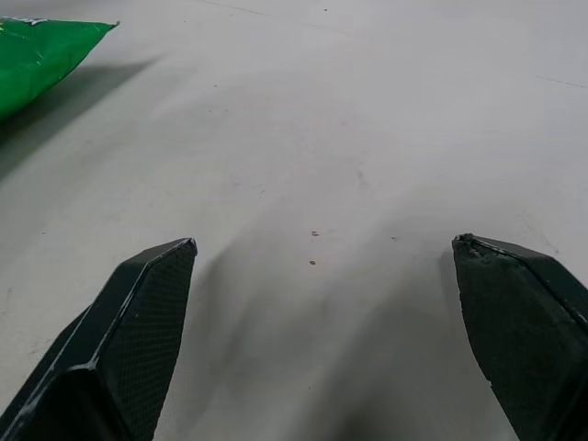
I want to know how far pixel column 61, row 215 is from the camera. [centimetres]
Approximately 13.7 centimetres.

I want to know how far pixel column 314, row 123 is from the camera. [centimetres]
Approximately 15.8 centimetres.

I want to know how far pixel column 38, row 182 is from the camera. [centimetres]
Approximately 15.3 centimetres.

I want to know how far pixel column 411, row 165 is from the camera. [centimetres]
Approximately 13.5 centimetres.

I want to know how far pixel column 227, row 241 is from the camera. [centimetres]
Approximately 12.1 centimetres.

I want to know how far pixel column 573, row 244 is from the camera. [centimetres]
Approximately 10.8 centimetres.

